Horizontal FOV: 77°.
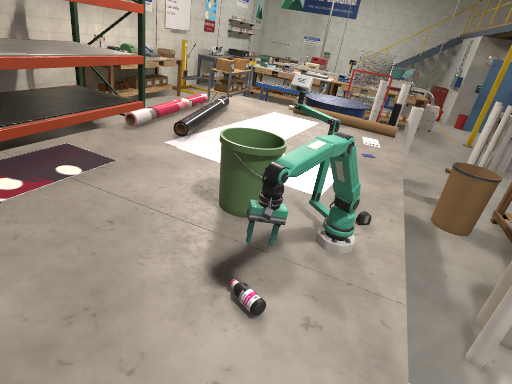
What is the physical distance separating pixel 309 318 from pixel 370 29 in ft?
47.742

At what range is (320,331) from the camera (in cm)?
100.3

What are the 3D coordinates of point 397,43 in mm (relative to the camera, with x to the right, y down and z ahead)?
(5337, -5601, 12147)

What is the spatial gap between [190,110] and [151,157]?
1.367 m

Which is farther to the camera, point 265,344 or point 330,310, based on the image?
point 330,310

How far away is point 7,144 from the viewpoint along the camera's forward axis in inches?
157.01

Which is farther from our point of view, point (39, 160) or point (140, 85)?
point (140, 85)

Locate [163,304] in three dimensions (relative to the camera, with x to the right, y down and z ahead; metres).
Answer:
(-0.288, 0.350, 1.003)

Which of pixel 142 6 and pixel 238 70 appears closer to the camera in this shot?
pixel 142 6

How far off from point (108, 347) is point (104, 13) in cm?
693.6

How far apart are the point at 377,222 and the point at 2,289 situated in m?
1.595

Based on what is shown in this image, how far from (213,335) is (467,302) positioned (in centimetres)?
257.3

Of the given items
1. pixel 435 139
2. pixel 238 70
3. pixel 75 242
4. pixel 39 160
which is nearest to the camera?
pixel 75 242

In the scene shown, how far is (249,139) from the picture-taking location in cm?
164.8

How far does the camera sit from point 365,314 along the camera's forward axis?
3.602 feet

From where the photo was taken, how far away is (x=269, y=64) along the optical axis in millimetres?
9246

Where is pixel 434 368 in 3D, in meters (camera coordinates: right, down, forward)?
(1.119, 1.107, 2.020)

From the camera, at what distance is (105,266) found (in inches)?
43.74

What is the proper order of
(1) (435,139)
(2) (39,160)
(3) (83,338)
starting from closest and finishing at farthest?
(3) (83,338)
(2) (39,160)
(1) (435,139)

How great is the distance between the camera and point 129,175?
1755 mm

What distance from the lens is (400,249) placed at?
150.5 cm

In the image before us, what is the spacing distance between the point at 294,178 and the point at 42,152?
4.880 ft

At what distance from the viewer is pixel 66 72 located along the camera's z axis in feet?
18.682
